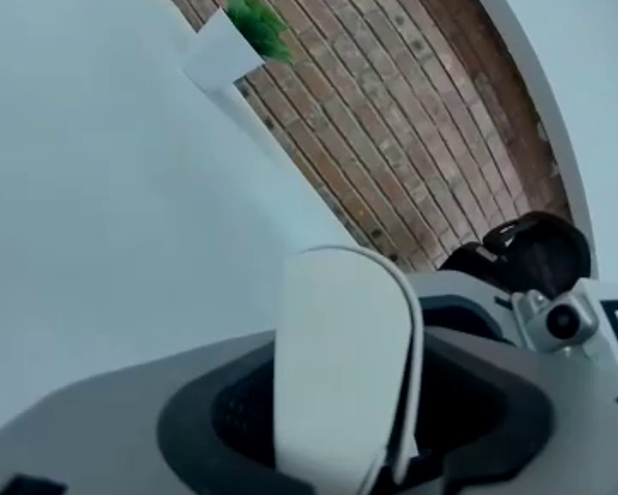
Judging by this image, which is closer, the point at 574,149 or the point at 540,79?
the point at 540,79

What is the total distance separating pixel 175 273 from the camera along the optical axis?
0.503 feet

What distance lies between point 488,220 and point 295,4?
918 mm

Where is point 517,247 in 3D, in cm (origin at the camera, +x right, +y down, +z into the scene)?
(43.2, 1.6, 43.9)

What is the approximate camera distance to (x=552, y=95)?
434 millimetres

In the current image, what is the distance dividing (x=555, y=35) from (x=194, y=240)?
936 millimetres

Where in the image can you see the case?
[346, 377]

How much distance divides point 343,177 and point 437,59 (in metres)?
0.449

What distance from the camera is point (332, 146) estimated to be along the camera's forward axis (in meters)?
0.692

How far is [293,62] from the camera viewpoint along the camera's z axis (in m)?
0.594

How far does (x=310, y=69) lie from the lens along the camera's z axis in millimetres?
599

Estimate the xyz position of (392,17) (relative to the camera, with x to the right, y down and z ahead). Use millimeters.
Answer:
(208, -622, 509)

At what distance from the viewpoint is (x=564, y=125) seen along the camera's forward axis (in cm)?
46.7

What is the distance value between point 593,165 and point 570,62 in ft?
1.145

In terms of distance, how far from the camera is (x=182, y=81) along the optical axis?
298 millimetres

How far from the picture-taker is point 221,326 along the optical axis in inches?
6.24

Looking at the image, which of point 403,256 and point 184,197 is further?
point 403,256

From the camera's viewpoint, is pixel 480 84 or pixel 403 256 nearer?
pixel 480 84
